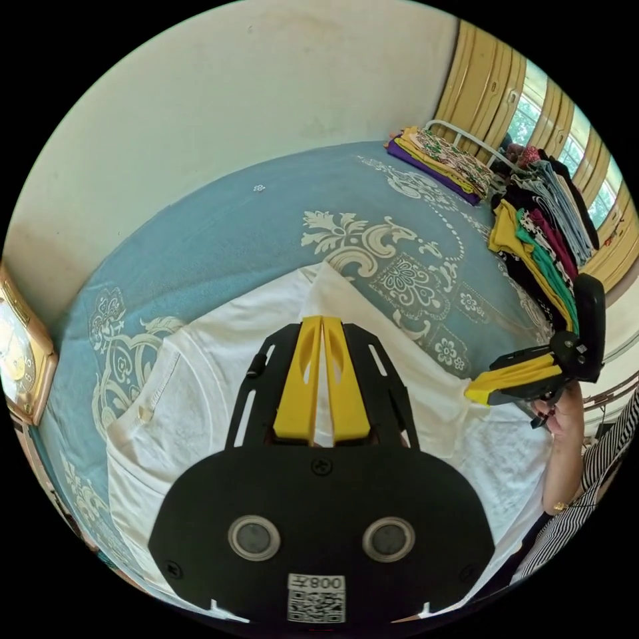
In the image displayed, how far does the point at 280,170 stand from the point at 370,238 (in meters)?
0.400

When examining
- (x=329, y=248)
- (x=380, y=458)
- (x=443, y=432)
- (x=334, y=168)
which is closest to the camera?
(x=380, y=458)

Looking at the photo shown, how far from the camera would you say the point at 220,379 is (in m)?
0.236

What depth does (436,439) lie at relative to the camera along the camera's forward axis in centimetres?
22.7

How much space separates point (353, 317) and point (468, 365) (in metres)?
0.246

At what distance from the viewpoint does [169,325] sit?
0.865 feet

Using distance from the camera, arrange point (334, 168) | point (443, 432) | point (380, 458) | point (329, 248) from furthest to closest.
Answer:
point (334, 168), point (329, 248), point (443, 432), point (380, 458)

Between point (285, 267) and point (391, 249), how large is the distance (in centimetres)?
23.3

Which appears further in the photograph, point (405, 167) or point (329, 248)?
point (405, 167)

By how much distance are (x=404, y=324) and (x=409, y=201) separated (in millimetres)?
446

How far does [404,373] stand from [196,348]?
316 millimetres

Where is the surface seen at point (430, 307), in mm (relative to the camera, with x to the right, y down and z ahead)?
(212, -31, 326)

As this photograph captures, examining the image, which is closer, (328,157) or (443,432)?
(443,432)

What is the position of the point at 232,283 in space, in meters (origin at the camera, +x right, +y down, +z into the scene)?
(-0.155, -0.071, 0.301)

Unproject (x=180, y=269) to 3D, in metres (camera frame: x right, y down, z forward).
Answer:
(-0.286, -0.111, 0.304)

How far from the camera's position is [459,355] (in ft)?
0.954

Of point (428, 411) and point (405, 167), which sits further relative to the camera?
point (405, 167)

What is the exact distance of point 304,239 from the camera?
14.05 inches

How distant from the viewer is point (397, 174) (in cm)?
56.3

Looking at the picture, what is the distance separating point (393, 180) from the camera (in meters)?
0.527

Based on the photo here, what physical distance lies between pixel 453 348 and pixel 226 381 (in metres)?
0.388

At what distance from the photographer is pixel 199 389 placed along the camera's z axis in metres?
0.228

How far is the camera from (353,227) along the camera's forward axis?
386 millimetres
